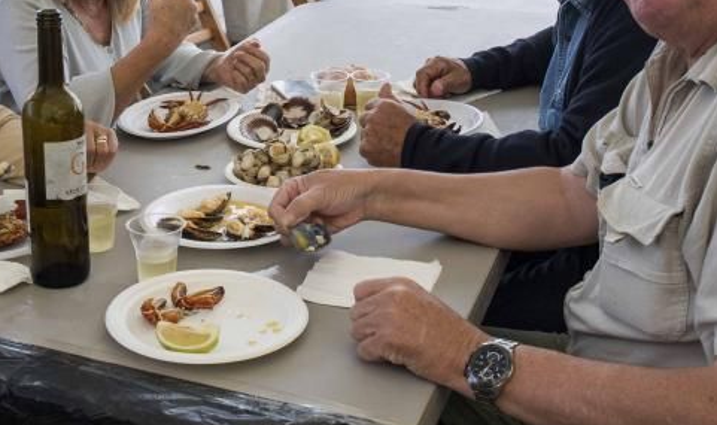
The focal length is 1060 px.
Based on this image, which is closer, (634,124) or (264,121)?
(634,124)

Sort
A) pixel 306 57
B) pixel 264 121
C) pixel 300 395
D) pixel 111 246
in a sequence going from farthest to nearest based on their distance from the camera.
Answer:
pixel 306 57 > pixel 264 121 > pixel 111 246 > pixel 300 395

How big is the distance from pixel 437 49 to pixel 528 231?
1.26 metres

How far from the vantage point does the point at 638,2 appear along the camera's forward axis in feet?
4.49

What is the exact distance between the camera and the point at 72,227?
56.6 inches

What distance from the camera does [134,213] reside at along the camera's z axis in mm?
1734

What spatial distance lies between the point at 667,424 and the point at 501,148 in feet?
2.65

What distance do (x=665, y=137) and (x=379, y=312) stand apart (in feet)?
1.42

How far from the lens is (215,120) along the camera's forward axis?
7.19 ft

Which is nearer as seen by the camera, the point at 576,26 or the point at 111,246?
the point at 111,246

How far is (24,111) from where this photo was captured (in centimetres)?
142

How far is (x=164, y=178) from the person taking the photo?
1921mm

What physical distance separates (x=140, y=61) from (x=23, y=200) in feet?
1.99

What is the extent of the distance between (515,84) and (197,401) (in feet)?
5.10

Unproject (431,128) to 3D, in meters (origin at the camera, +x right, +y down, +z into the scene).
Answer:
(0.13, -0.15, 1.95)

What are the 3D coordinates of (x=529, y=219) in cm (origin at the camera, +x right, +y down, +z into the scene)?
(26, 1, 167)

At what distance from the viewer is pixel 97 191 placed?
69.2 inches

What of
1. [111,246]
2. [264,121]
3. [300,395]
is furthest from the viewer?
[264,121]

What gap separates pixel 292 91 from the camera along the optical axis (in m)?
2.38

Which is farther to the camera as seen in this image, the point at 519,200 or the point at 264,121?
the point at 264,121

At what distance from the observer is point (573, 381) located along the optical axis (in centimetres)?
125

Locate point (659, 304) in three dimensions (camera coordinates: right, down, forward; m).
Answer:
(0.36, 0.11, 1.32)

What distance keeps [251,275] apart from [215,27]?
1.77m
